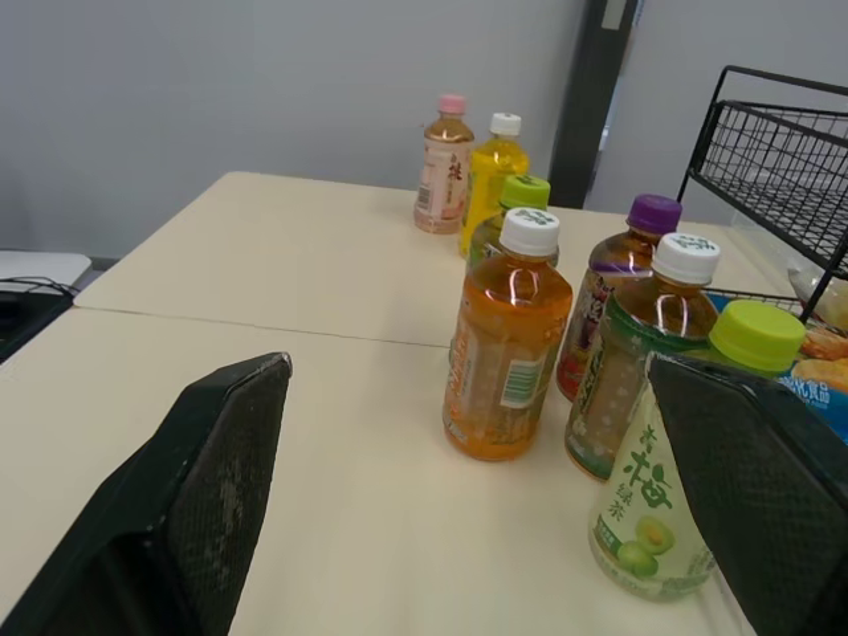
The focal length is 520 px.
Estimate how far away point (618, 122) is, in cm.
84.4
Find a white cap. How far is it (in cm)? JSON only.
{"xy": [687, 257], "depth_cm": 25.6}
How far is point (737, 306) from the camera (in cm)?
21.3
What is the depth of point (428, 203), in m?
0.611
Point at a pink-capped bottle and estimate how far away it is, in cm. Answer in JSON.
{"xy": [443, 186], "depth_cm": 59.6}
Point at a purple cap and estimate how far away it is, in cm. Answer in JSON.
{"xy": [655, 212], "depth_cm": 31.8}
